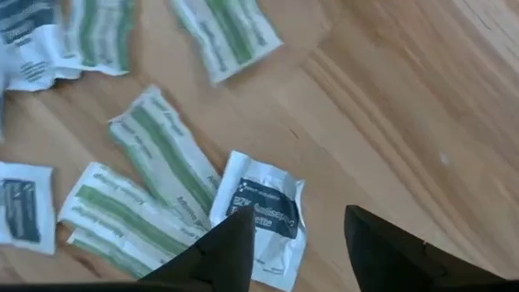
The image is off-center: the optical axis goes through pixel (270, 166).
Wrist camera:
(1) What is the camera-relative position of the small white sachet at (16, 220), in m, with the axes x right, y up, z backward?
Solution: -0.144, -0.031, -0.164
(2) Estimate where the green-striped packet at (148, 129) is relative to the camera in 3D, returning x, y, z in m with axes x right, y up, z backward.
Solution: -0.061, 0.017, -0.143
